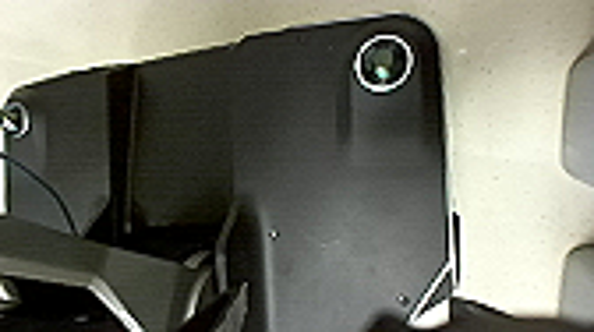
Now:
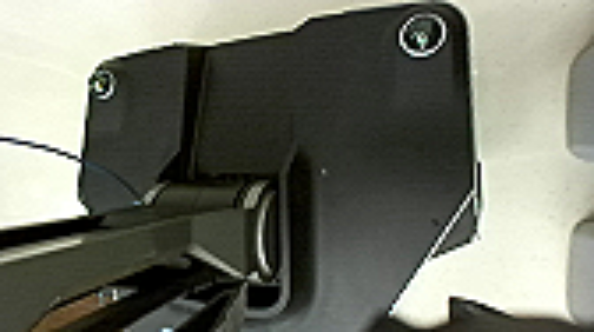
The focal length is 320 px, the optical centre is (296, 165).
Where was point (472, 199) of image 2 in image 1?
[449, 270]
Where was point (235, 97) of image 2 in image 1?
[171, 130]
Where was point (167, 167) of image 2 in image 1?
[97, 222]
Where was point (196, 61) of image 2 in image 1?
[120, 88]
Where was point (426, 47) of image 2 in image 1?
[387, 82]
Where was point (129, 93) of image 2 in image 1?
[46, 128]
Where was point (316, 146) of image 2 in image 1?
[261, 203]
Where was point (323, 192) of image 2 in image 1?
[271, 260]
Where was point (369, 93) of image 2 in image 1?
[322, 137]
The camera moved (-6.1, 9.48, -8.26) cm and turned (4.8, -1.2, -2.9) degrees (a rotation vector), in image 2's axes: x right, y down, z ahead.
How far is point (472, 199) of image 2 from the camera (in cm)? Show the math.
In image 1: (449, 270)
Lens distortion: small
With the camera's turn undone = (449, 270) rotated by (-4.8, 1.2, 2.9) degrees = (456, 310)
Shift in y = 310 - 199 = 111 px
Pixels from centre = 310 - 165 = 145 px
Depth = (focal length * move down - pixels from centre * move ahead) / shift = (320 * 9.48 - 145 * (-8.26)) / 111 = (3033.6 - (-1197.7)) / 111 = 4231.3 / 111 = 38.1 cm
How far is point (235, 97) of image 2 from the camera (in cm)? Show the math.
In image 1: (171, 130)
Lens distortion: small
With the camera's turn undone = (171, 130) rotated by (-4.8, 1.2, 2.9) degrees = (181, 151)
Shift in x = 181 - 235 = -54 px
Pixels from centre = 181 - 296 = -115 px
Depth = (focal length * move right - pixels from centre * move ahead) / shift = (320 * (-6.1) - (-115) * (-8.26)) / (-54) = (-1952 - 949.9) / (-54) = -2901.9 / (-54) = 53.7 cm
